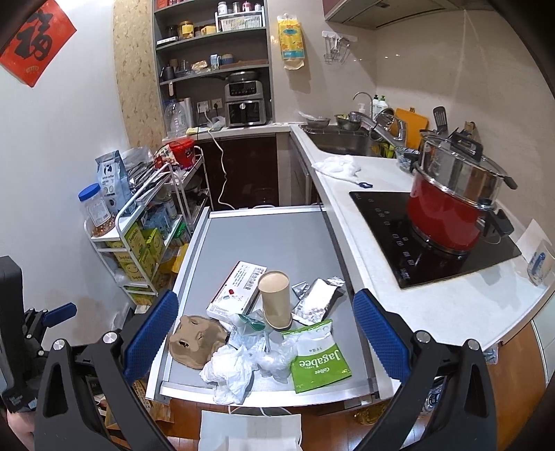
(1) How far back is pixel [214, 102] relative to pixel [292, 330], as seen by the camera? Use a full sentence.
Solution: The depth of pixel [214, 102] minus the depth of pixel [292, 330] comes out to 1030 mm.
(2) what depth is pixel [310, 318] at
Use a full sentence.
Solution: The z-distance from the camera to pixel [310, 318] is 376 mm.
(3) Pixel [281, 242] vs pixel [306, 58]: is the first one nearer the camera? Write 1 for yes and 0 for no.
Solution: 1
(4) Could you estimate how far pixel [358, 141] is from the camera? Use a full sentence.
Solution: Pixel [358, 141] lies at roughly 1202 mm from the camera.
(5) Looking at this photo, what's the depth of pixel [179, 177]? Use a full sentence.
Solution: From the viewpoint of this photo, pixel [179, 177] is 1013 mm away.
